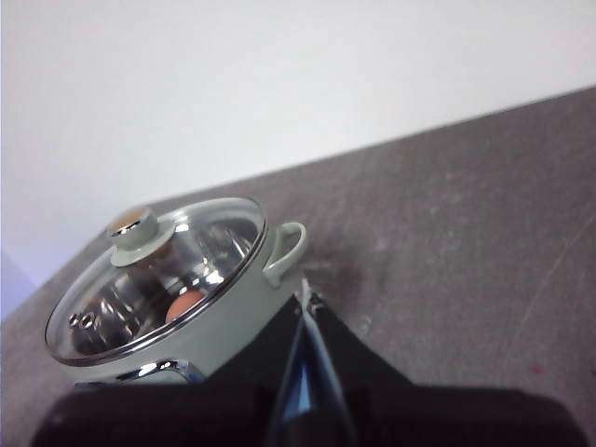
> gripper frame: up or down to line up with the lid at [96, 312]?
Down.
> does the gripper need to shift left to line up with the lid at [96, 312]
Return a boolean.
True
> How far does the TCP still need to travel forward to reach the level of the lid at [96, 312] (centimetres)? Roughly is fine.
Around 27 centimetres.
